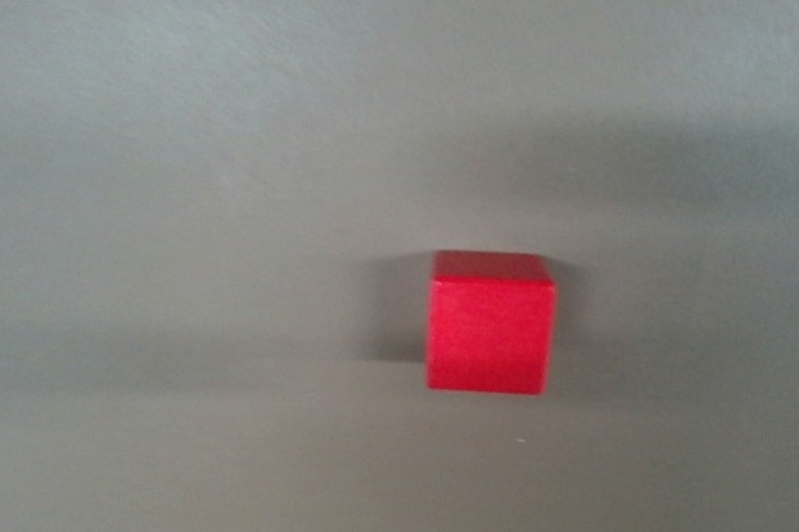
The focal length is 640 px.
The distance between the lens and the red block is 25.7 cm.
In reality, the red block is 5.0 cm wide.
